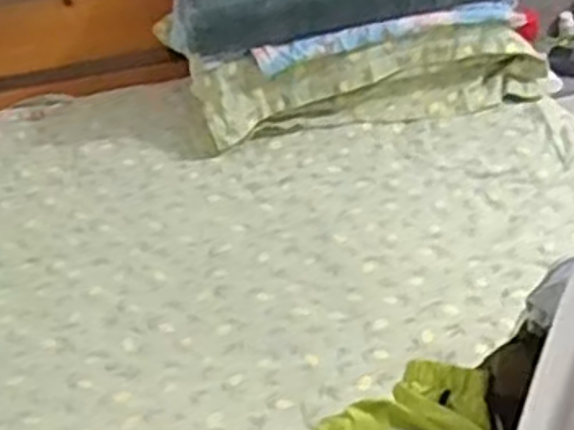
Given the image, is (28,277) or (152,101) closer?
(28,277)

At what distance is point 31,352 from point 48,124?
2.178 ft

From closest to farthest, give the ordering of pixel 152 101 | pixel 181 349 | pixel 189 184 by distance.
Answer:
pixel 181 349 → pixel 189 184 → pixel 152 101

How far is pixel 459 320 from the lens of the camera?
124.3 centimetres

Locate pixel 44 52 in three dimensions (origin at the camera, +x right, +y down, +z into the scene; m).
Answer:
(-0.473, -0.319, 1.915)

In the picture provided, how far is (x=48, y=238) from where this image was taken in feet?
5.077

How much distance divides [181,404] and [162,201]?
0.485m

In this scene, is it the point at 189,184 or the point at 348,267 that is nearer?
the point at 348,267

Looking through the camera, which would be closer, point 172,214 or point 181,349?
point 181,349

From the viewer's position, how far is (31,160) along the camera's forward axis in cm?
176.0

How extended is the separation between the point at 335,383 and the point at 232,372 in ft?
0.445

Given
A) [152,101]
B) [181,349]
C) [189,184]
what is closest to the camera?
[181,349]

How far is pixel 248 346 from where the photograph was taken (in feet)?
4.226

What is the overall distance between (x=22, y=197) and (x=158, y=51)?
476mm

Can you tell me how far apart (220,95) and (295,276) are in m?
0.427

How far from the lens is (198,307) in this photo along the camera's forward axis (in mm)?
1376

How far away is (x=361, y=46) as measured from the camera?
66.34 inches

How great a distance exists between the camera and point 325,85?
1.737 m

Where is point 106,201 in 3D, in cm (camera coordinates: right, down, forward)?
(-29.7, -2.3, 161.4)

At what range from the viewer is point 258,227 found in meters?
1.514

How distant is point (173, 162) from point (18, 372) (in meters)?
0.522

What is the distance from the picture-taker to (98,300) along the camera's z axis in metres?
1.412

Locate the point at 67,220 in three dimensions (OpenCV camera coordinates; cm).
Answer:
(-35.3, 0.9, 158.2)
